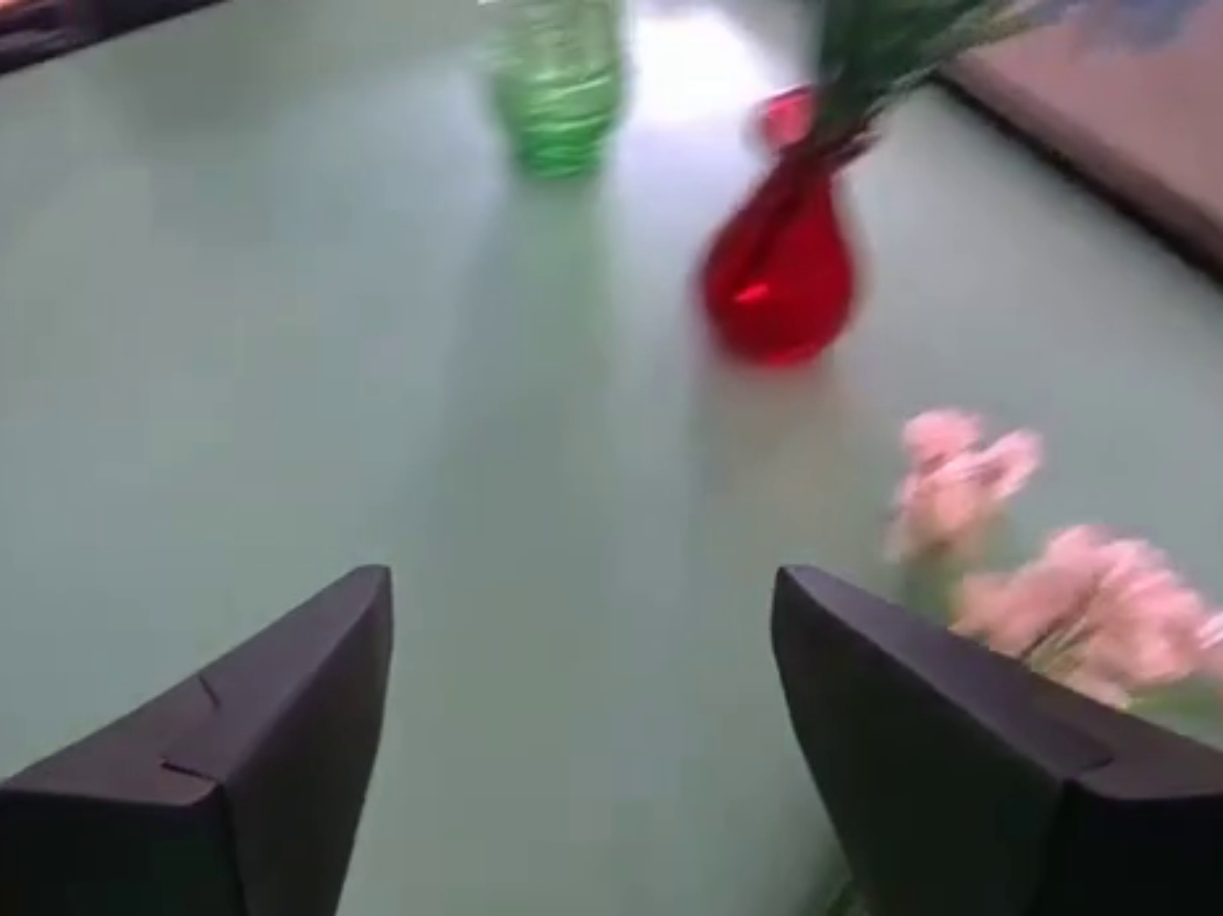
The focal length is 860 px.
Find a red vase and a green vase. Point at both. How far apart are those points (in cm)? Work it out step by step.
Red vase: at (780, 261), depth ≈ 32.6 cm
Green vase: at (555, 51), depth ≈ 38.4 cm
Gap across the image ≈ 13.8 cm
Depth gap = 38.4 - 32.6 = 5.8 cm
Distance = sqrt(gap across the image^2 + depth gap^2) = sqrt(13.8^2 + 5.8^2) = 15.0 cm
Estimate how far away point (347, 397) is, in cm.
36.8
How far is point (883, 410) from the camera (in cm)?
34.6
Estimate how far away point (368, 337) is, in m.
0.39
